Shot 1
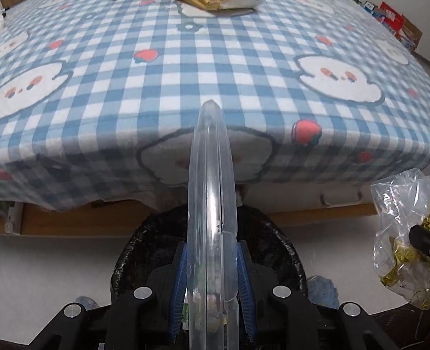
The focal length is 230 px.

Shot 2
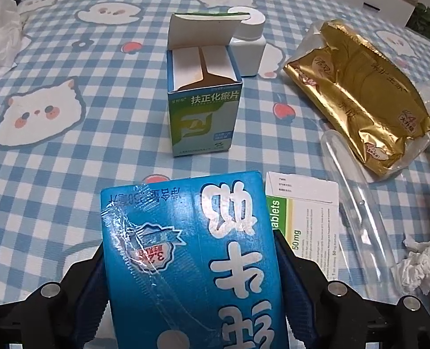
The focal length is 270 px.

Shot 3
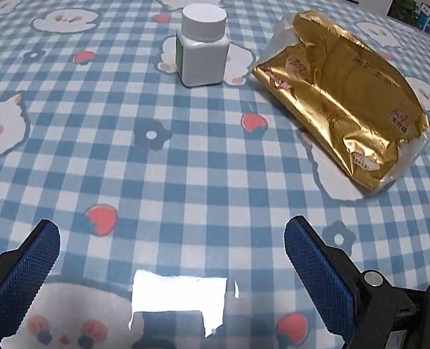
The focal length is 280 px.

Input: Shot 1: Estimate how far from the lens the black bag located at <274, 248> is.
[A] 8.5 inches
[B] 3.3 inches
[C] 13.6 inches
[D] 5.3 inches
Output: C
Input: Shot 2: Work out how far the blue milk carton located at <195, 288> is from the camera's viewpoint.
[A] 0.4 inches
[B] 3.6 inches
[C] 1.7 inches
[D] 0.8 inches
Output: B
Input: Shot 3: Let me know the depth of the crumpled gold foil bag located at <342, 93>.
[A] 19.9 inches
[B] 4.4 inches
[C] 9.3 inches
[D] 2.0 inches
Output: C
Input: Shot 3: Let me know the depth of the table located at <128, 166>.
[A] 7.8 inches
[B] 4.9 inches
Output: A
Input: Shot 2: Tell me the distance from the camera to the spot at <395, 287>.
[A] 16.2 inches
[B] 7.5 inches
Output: B
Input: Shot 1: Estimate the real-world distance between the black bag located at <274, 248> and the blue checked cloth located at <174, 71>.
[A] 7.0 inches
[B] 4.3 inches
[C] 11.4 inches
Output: C
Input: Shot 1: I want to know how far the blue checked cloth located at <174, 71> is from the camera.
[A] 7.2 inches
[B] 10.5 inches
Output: A
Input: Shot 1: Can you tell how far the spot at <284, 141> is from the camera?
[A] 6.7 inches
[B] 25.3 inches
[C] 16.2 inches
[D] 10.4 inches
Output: A
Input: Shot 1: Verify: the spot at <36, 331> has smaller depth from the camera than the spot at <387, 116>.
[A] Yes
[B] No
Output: B
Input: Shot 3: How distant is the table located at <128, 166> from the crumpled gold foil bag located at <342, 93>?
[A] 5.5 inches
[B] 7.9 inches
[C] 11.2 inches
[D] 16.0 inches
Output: B
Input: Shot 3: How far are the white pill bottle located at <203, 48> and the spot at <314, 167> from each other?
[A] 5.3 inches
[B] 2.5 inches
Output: A
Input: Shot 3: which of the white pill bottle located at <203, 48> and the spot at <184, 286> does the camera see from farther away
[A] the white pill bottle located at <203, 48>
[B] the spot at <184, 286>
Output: A
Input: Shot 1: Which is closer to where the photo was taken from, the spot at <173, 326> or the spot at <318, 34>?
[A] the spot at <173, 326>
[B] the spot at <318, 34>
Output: A
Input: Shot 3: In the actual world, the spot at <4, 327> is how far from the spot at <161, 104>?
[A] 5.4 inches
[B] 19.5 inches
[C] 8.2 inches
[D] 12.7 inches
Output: C
